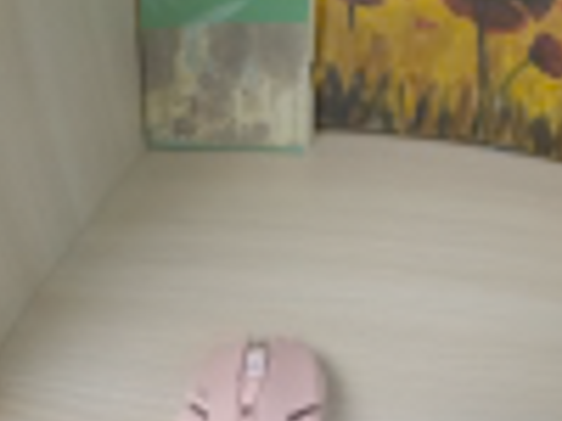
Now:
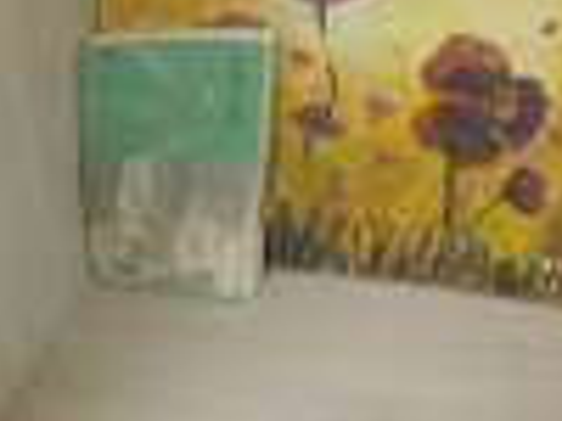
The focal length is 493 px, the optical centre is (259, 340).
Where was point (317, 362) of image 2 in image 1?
[376, 192]
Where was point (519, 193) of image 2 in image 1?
[545, 57]
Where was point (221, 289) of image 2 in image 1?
[277, 139]
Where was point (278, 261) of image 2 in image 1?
[328, 120]
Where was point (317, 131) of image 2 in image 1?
[358, 2]
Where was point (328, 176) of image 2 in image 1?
[371, 40]
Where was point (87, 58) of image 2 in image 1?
out of view
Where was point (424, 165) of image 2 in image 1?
[457, 30]
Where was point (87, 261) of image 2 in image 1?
[142, 126]
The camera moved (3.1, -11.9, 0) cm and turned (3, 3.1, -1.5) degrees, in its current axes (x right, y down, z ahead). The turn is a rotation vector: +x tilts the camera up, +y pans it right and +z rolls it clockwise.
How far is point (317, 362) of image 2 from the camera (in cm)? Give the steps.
Match in image 1: (376, 192)
Lens distortion: too large to triangulate
Estimated depth ≈ 40.0 cm
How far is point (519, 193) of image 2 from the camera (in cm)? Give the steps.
Match in image 1: (545, 57)
Lens distortion: too large to triangulate
Estimated depth ≈ 38.7 cm
